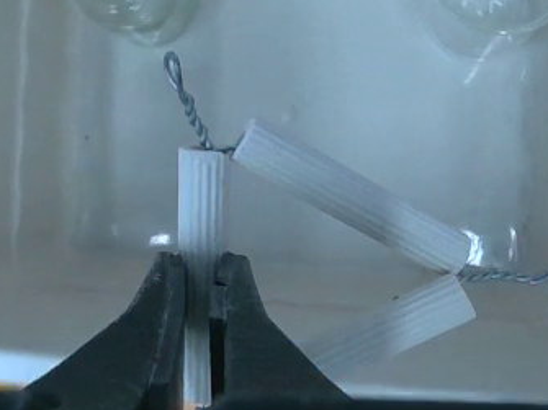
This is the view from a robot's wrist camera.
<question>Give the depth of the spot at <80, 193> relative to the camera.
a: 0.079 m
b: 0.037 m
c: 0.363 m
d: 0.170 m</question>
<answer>c</answer>
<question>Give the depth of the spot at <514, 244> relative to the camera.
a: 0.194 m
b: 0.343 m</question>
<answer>b</answer>
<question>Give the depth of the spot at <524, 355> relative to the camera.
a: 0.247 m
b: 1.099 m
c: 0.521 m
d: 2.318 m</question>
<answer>a</answer>
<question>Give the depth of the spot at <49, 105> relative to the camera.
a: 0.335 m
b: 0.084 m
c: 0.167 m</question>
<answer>a</answer>
